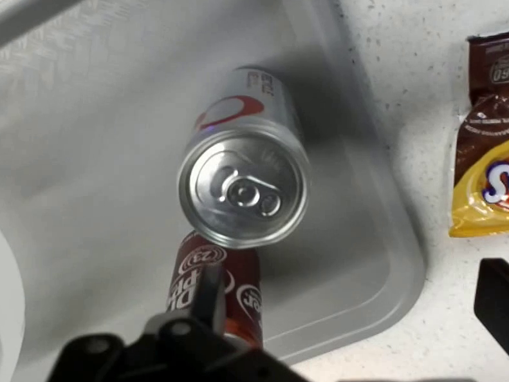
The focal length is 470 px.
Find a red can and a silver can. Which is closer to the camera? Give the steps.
Red can: at (202, 253), depth ≈ 28.4 cm
Silver can: at (245, 169), depth ≈ 17.7 cm
Compare the depths: 17.7 < 28.4
Closer to the camera: silver can
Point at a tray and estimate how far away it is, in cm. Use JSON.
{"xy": [50, 129], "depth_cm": 28.2}
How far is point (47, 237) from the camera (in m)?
0.32
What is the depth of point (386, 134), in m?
0.29
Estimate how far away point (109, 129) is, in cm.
28.3
